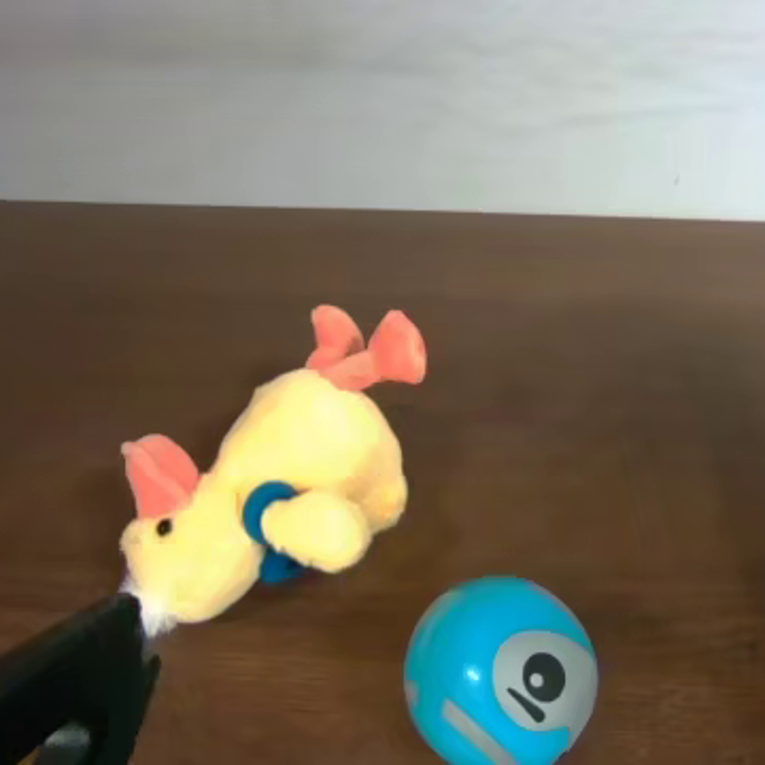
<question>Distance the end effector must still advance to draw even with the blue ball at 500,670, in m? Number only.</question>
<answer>0.063</answer>
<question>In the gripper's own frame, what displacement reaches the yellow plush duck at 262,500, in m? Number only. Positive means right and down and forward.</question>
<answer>[-0.079, 0.074, 0.133]</answer>
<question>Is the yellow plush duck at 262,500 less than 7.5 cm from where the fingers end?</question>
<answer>No</answer>
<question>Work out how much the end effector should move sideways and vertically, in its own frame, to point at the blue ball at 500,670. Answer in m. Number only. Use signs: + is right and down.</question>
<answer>[0.005, 0.080]</answer>
